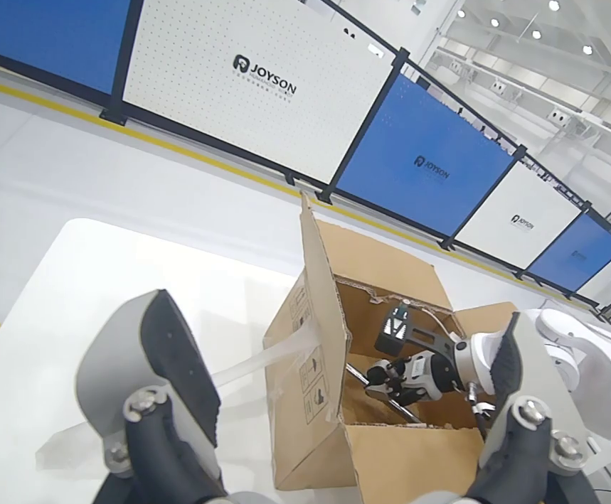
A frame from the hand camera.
The scene depth at the surface at (x=143, y=220) is 1.69 m.
The z-distance from the camera to the surface at (x=18, y=241) is 1.30 m.
Seen from the camera, the surface at (x=29, y=158) lies further off than the surface at (x=16, y=446) by about 1.36 m.
From the look of it, the surface at (x=364, y=35) is 2.24 m from the camera.
The surface at (x=123, y=138) has a depth from the camera of 2.18 m.
